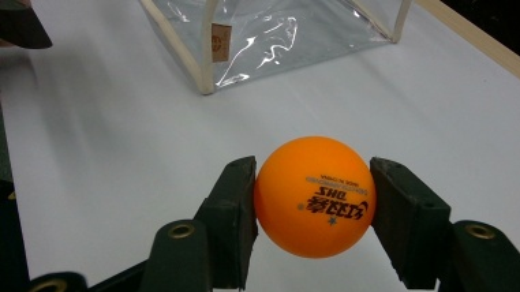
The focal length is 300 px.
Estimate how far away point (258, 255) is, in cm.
19.3
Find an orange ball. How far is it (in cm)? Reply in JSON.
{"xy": [314, 191], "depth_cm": 6.8}
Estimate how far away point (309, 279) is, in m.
0.189
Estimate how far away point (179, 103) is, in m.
0.256
